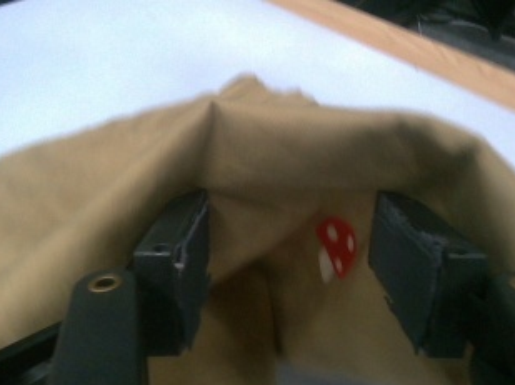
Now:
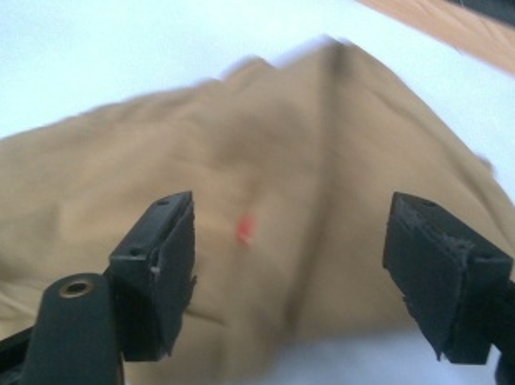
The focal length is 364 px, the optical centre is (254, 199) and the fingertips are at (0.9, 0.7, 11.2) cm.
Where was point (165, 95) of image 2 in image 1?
[170, 106]
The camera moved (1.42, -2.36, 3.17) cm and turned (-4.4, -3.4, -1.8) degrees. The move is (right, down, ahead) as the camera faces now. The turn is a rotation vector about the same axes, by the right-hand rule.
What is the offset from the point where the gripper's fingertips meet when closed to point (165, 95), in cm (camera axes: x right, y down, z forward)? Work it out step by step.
Same point in image 1: (170, 106)
Lens distortion: small
Corrected for the turn = (170, 106) rotated by (4.4, 3.4, 1.8) degrees = (194, 75)
Disparity in x = 194 − 165 = 29 px
Pixels from centre = 194 − 254 = -60 px
Depth = (focal length × move right − pixels from centre × move ahead) / disparity = (364 × 1.42 − (-60) × 3.17) / 29 = (516.88 − (-190.2)) / 29 = 707.08 / 29 = 24.4 cm
Right of the camera = (x − centre x) × depth / focal length = (165 − 254) × 24.4 / 364 = -6.0 cm
Down from the camera = (y − centre y) × depth / focal length = (95 − 199) × 24.4 / 364 = -7.0 cm
From the fingertips = (right, down, depth) − fingertips = (-6.0, -7.0, 24.4) − (0.9, 0.7, 11.2) = (-6.9, -7.7, 13.2) cm
Between the fingers? no
